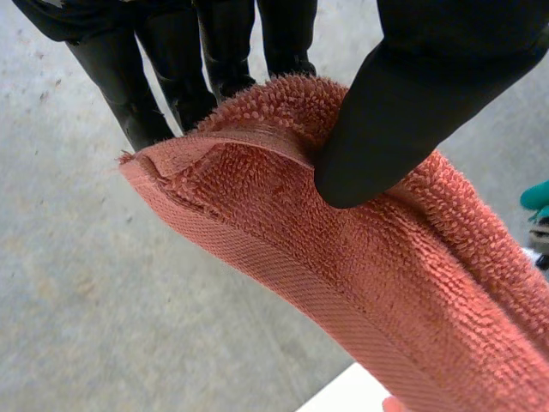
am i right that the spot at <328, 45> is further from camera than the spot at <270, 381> Yep.
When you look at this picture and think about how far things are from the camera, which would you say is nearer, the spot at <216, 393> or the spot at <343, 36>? spot at <216, 393>
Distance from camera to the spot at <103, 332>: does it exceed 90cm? Nope.
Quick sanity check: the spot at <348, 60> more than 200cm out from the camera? Nope.
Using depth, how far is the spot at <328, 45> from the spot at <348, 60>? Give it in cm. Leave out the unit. 6.4
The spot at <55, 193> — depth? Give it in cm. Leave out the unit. 60.7
